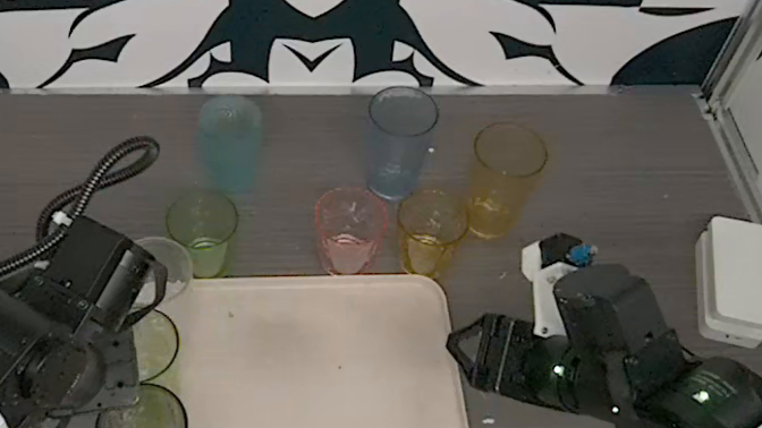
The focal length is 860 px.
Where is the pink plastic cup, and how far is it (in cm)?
(350, 223), 98.7 cm
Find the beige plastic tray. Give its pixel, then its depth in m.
(302, 394), 0.948 m
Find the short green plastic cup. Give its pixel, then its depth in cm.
(204, 223), 104.6 cm
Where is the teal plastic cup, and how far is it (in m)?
(229, 123), 1.101 m
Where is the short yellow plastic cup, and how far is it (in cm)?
(433, 222), 104.1 cm
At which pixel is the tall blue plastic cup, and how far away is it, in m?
(403, 118), 1.030 m
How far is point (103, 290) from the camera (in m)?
0.579
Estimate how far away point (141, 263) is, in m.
0.598
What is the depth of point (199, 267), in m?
1.034
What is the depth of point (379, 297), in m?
1.022
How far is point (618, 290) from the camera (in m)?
0.602
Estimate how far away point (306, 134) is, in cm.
126.2
